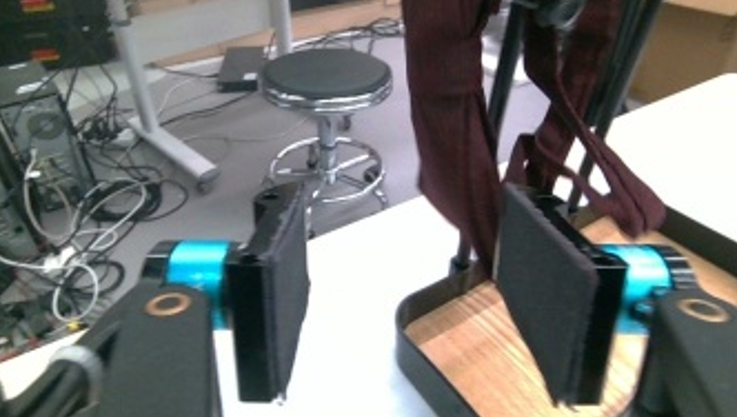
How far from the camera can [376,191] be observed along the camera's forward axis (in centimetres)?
146.9

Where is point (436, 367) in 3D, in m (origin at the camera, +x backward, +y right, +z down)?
(-0.212, 0.029, 0.069)

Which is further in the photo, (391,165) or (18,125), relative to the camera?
(391,165)

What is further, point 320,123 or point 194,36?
point 194,36

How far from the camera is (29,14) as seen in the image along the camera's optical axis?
203.2 centimetres

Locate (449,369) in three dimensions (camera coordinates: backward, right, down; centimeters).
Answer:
(-23.4, 3.9, 7.7)

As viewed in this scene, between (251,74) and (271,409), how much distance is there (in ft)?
6.721

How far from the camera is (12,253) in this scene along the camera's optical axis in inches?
46.25

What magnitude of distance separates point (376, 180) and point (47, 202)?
935 millimetres

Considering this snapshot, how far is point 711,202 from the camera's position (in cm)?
35.7

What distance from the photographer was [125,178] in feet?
4.850

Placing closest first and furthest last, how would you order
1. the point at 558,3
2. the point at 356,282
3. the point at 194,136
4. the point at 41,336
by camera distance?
the point at 558,3 < the point at 356,282 < the point at 41,336 < the point at 194,136

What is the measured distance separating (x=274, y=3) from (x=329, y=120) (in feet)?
2.143

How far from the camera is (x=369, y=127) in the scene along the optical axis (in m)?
1.845

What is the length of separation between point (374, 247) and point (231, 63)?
2.121 metres

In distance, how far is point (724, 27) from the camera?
5.214 ft

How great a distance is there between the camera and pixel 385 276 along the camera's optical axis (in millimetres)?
298

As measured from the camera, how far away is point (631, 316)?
0.245 feet

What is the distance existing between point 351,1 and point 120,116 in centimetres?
153.7

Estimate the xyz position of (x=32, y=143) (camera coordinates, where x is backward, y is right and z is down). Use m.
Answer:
(-1.250, -0.894, -0.174)

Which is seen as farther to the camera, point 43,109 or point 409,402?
point 43,109

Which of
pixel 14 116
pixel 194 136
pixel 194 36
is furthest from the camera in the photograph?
pixel 194 136

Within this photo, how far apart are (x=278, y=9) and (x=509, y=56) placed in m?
1.702
